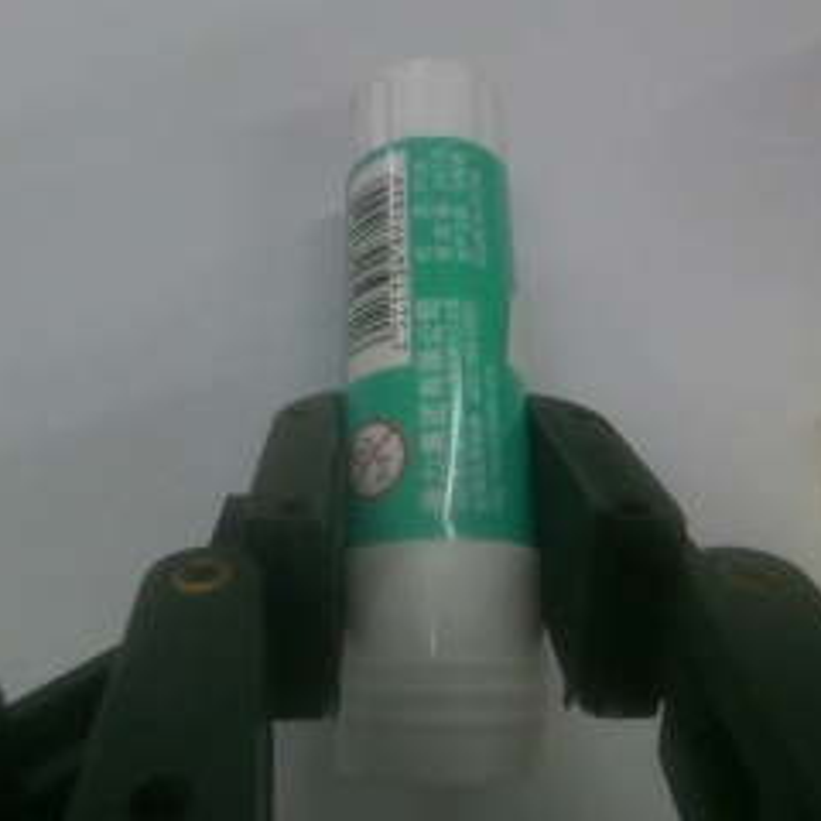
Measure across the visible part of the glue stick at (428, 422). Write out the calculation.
Actual size ≈ 2.1 cm
Opposite edges: (347, 422), (525, 422)
Size in the image = 525 − 347 = 178 px
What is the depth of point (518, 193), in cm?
14.3
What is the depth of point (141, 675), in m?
0.057
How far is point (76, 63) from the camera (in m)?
0.142
